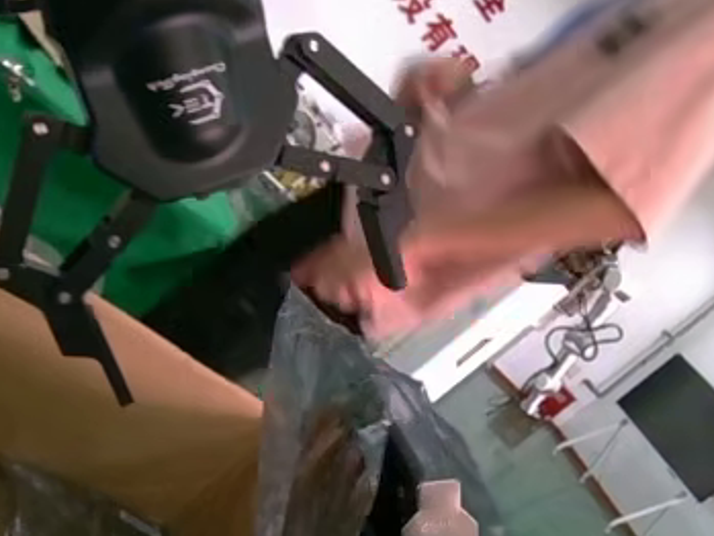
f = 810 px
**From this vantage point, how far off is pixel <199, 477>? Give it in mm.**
641 mm

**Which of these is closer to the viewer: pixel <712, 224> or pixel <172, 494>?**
pixel <172, 494>

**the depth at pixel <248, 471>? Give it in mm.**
637 mm

